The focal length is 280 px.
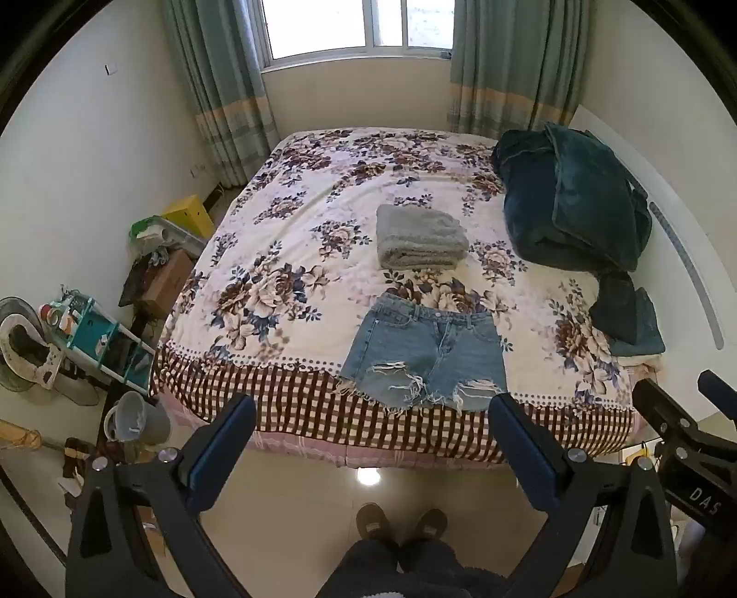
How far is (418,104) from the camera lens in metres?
1.520

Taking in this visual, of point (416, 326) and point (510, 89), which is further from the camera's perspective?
point (510, 89)

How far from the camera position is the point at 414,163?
126.6 centimetres

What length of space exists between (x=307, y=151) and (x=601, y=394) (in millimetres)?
1827

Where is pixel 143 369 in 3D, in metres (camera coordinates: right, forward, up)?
(-1.207, 1.126, -0.305)

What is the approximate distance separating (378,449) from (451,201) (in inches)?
39.42

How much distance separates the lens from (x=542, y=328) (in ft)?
2.560

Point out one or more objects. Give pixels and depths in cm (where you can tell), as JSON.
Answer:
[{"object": "shelf", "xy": [105, 340]}, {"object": "floral bed", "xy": [295, 258], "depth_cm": 97.8}, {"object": "folded grey towel", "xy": [419, 236], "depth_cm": 88.5}, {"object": "bucket", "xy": [136, 418]}]

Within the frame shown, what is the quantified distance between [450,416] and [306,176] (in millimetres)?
1250

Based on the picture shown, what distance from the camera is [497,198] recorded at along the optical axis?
1111 mm

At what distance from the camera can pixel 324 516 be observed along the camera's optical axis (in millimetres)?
912

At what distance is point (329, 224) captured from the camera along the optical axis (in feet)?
3.473

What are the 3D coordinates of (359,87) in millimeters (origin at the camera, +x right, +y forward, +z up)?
(-64, 1471, 1537)

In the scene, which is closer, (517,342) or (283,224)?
(517,342)

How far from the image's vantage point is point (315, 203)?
3.765 feet

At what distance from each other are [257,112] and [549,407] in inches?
95.06

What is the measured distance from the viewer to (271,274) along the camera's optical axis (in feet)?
3.099

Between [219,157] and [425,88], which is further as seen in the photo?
[219,157]
